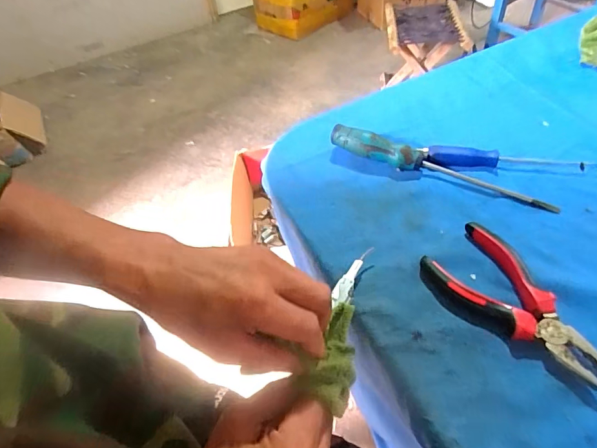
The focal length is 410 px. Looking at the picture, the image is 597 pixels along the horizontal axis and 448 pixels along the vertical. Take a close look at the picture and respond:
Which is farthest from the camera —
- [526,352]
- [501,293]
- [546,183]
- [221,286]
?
[546,183]

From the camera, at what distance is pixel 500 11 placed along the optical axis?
5.313 feet

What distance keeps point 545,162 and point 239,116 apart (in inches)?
54.19

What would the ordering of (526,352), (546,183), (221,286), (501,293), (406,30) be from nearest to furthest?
(221,286)
(526,352)
(501,293)
(546,183)
(406,30)

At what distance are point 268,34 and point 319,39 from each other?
0.255 metres

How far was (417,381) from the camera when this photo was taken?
0.312m

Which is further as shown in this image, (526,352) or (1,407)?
(526,352)

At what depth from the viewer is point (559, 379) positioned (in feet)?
0.991

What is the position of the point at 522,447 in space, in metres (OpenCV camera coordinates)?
(0.155, 0.154, 0.278)

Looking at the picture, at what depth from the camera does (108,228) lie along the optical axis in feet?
1.078

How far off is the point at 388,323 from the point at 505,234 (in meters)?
0.153

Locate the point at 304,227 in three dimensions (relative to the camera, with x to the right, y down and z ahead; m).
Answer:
(0.008, 0.003, 0.429)

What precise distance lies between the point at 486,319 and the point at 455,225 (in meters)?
0.102

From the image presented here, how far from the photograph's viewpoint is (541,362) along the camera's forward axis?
12.27 inches

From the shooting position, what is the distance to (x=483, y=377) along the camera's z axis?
309 mm

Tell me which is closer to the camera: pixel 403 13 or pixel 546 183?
pixel 546 183

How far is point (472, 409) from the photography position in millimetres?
296

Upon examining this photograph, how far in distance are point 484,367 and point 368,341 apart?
0.093 metres

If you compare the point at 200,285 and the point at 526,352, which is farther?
the point at 526,352

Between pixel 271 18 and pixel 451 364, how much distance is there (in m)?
2.001

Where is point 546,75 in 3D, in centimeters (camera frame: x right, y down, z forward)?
(35.0, -20.9, 54.8)

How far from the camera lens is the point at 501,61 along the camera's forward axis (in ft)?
1.923

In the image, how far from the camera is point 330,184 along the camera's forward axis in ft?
1.515
